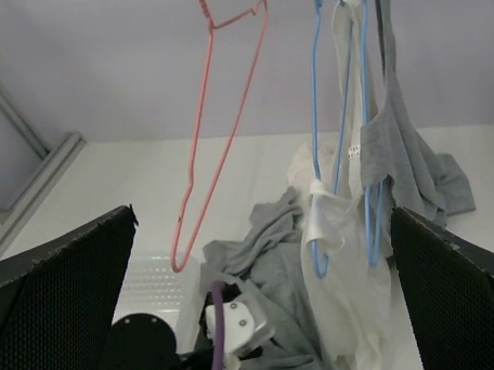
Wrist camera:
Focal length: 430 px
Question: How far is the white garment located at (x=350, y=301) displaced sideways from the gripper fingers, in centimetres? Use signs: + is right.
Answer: 8

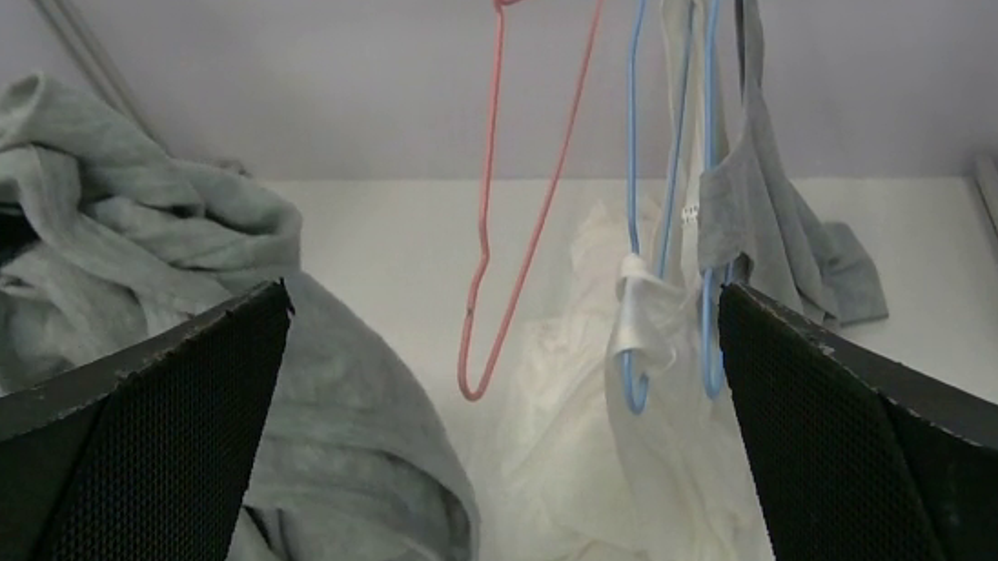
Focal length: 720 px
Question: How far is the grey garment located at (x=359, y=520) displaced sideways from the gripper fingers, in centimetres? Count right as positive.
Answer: -6

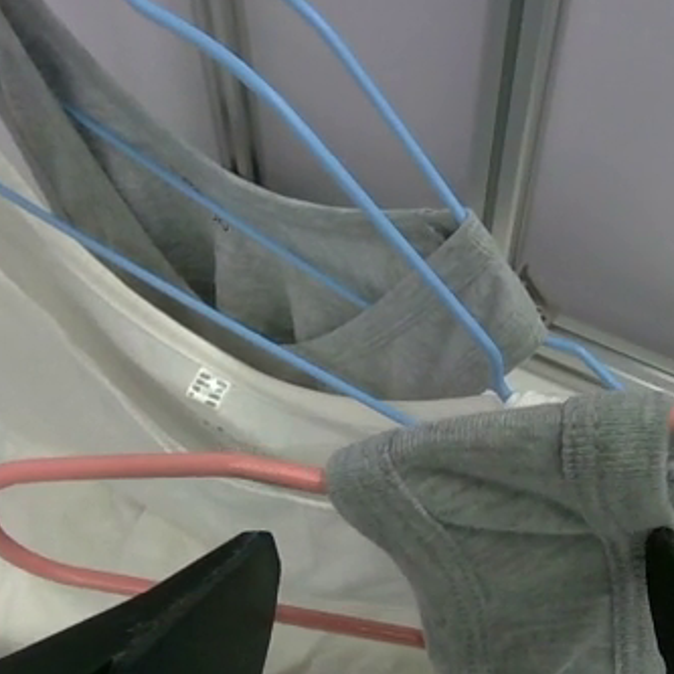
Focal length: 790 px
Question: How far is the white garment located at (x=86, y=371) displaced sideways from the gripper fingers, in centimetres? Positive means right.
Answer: -16

